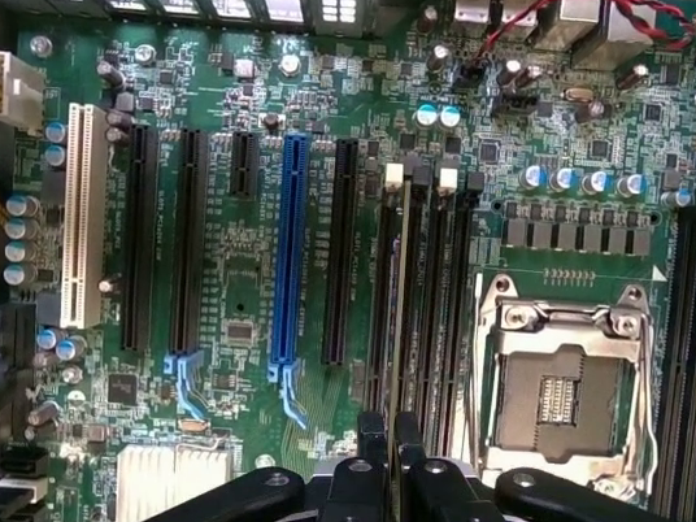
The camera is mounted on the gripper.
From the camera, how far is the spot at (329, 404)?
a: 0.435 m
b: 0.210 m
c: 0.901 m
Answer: b
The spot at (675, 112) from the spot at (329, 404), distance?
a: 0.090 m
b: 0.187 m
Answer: b
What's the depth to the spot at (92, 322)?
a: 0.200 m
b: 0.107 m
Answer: a
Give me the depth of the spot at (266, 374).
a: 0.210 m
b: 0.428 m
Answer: a
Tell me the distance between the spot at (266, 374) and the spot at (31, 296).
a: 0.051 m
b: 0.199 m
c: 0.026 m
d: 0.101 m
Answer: d
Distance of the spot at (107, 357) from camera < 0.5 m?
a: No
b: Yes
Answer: b
